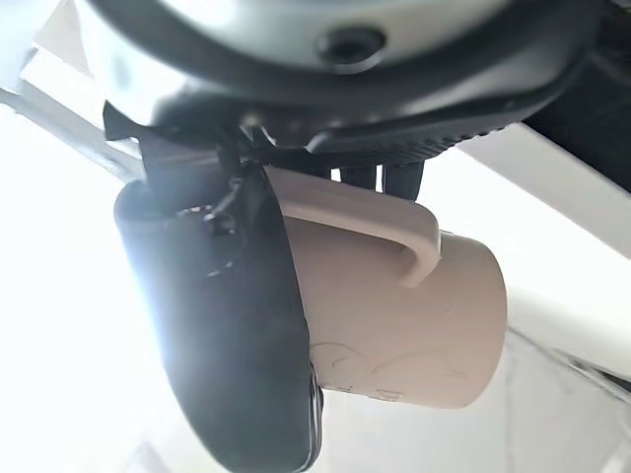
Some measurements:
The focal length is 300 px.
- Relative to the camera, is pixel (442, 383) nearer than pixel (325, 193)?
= no
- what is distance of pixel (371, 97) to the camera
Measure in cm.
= 4.9
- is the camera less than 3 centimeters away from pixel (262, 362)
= no
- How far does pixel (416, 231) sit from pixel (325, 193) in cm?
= 2.7
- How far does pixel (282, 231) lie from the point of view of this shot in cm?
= 6.5
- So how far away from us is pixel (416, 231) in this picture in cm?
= 8.1
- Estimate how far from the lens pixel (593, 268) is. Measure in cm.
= 23.3
